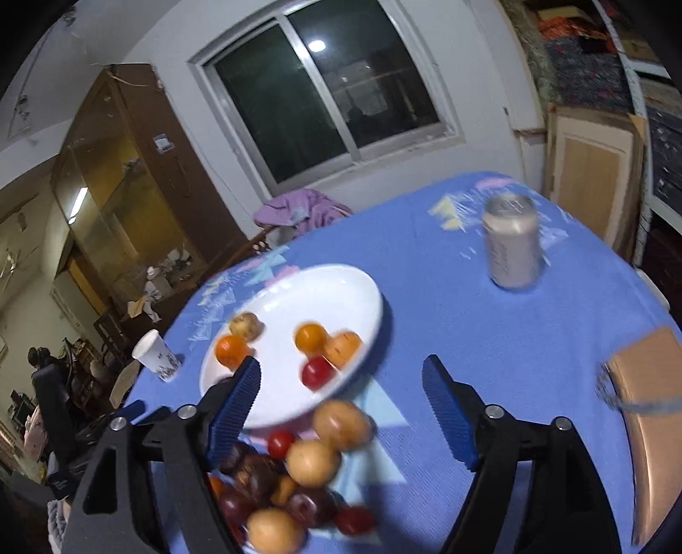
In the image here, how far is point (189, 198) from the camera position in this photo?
1142mm

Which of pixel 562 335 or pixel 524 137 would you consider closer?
pixel 562 335

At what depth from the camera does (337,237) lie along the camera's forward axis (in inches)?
21.04

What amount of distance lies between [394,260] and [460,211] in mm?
155

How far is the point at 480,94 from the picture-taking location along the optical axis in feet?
2.932

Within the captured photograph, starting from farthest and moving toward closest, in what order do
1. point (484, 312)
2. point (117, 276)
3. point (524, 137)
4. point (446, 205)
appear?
point (117, 276) → point (524, 137) → point (446, 205) → point (484, 312)

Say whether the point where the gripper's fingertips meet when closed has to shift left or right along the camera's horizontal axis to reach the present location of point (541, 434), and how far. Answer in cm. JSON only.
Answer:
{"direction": "right", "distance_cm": 6.5}

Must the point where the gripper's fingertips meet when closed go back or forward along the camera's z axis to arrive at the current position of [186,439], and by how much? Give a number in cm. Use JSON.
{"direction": "back", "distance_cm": 7.1}

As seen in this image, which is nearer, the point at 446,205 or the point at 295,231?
the point at 446,205

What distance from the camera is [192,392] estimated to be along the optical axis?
344mm

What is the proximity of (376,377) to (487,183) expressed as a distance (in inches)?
17.37

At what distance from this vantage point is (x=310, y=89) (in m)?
1.119

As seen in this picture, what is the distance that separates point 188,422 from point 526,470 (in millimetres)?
198

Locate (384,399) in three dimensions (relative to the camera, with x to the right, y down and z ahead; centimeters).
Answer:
(3.7, 9.8, 22.0)

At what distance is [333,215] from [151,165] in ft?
3.066

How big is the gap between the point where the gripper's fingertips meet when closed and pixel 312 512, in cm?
11.6

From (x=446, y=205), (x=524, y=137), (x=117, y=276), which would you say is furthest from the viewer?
(x=117, y=276)

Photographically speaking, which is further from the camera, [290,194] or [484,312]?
[290,194]

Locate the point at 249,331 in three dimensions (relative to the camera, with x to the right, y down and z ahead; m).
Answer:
(-0.131, 0.058, 0.353)

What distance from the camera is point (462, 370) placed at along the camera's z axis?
0.679 ft

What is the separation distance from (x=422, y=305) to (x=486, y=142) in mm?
1262

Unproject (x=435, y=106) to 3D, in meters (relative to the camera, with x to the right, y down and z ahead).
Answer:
(0.486, -0.970, 1.067)

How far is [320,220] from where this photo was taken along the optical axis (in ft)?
3.457

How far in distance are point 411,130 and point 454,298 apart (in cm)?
129.7

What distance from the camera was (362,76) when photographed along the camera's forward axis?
1041mm

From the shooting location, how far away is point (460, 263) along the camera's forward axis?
31.8 centimetres

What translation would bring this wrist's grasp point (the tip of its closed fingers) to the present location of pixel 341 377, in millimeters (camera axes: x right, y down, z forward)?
(-2, 37, 85)
